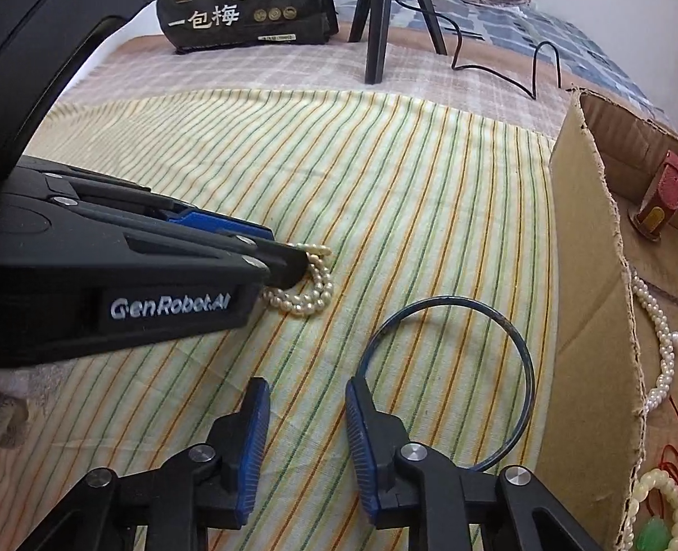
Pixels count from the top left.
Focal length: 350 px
The point at (65, 248) is it farther from camera than the point at (38, 478)? Reply YES or NO.
Answer: NO.
Camera-wise, the point at (270, 457) or the point at (523, 235), which is closer?
Answer: The point at (270, 457).
Could you estimate how far the point at (80, 419) is from the camera?
Answer: About 11.2 cm.
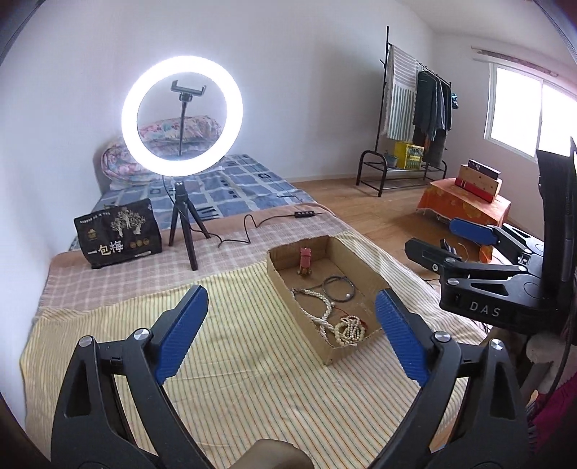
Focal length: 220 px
The point at (153, 237) is it farther from camera than the point at (422, 81)? Reply YES or NO.
Answer: NO.
Camera-wise, the point at (349, 370) or the point at (392, 180), which is closer?
Answer: The point at (349, 370).
Could you estimate how far the point at (245, 337) is from the camera?
Answer: About 33.9 cm.
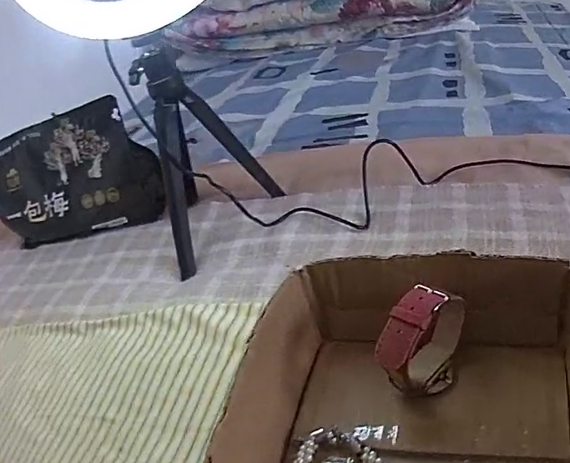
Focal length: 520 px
The point at (211, 18) is it farther from camera than the point at (535, 148)? Reply YES or NO.
Answer: YES.
Camera-wise, the point at (201, 320) or the point at (79, 220), which is closer?
Answer: The point at (201, 320).
Could you estimate how far the point at (387, 133) is from the camera?
Answer: About 62.3 cm.
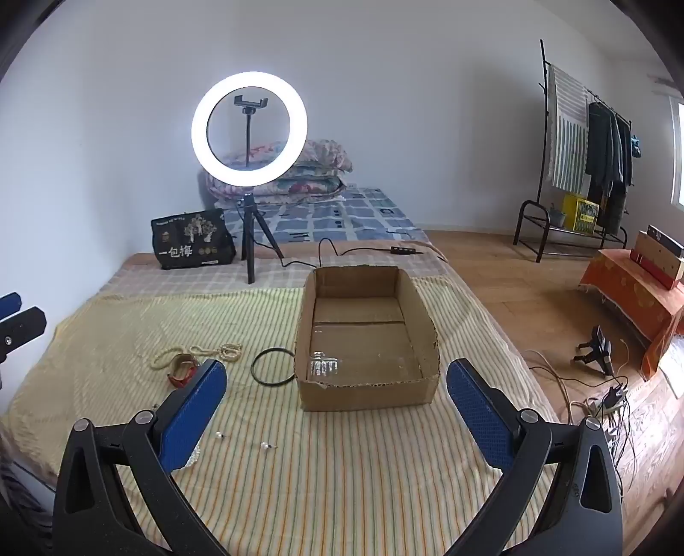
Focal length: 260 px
The point at (240, 209) is it farther from camera than the point at (285, 416)? Reply YES or NO.
Answer: YES.
Camera-wise, the point at (271, 347) or the point at (117, 202), which is closer?
Answer: The point at (271, 347).
Could you estimate how far the point at (173, 226) is from the camera?
Answer: About 59.8 cm.
